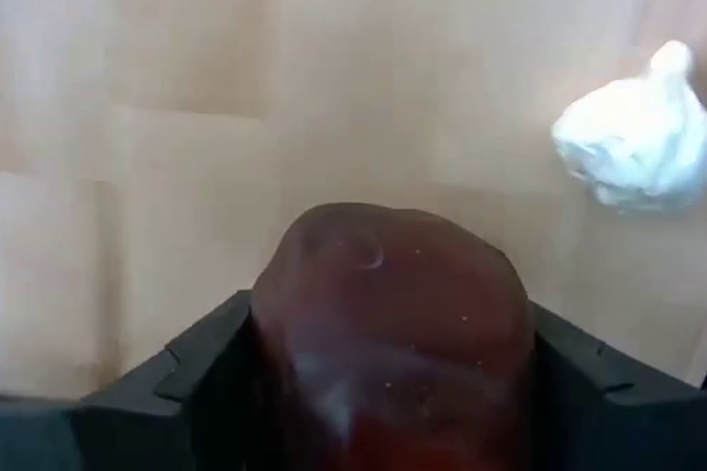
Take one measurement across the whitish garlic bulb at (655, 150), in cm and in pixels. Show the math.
Actual span ≈ 3.5 cm
Edges: (612, 83), (689, 203)
Span in pixels = sqrt((689 - 612)^2 + (203 - 83)^2) = 143 px
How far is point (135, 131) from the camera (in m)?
0.13
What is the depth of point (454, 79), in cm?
12.0
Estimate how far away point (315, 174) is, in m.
0.13
